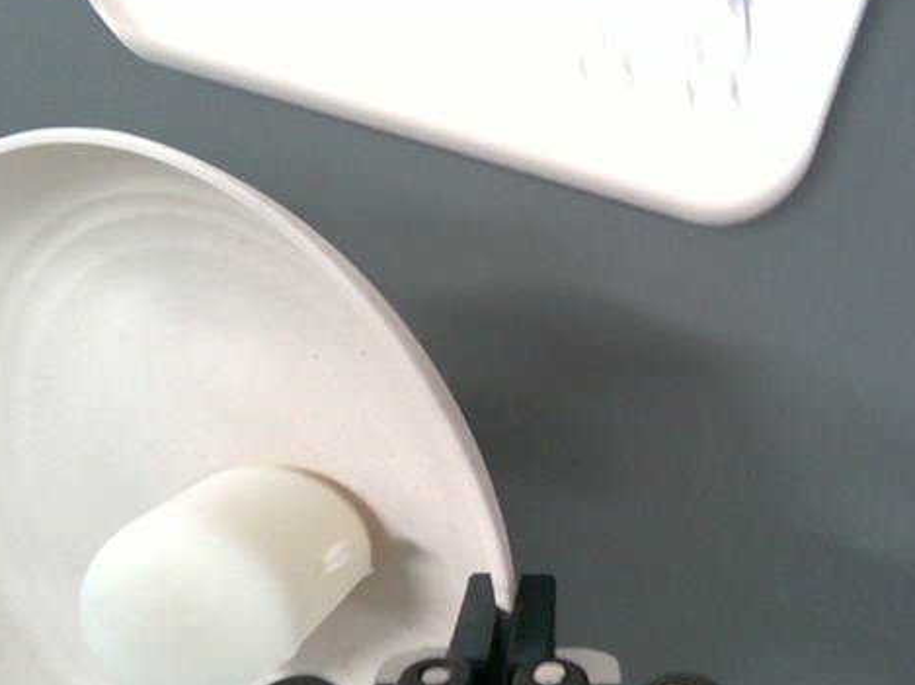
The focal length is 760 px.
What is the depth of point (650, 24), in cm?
26.6
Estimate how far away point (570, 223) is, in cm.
29.5
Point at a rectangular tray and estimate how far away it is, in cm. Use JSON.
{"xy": [482, 32], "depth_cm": 28.2}
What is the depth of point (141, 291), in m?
0.17
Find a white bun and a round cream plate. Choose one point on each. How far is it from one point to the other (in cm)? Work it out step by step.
White bun: pixel (209, 596), depth ≈ 16.0 cm
Round cream plate: pixel (151, 342), depth ≈ 17.4 cm
Offset across the image ≈ 5.8 cm
Depth offset = 17.4 − 16.0 = 1.4 cm
Total distance = √(offset across the image² + depth offset²) = √(5.8² + 1.4²) = 6.0 cm
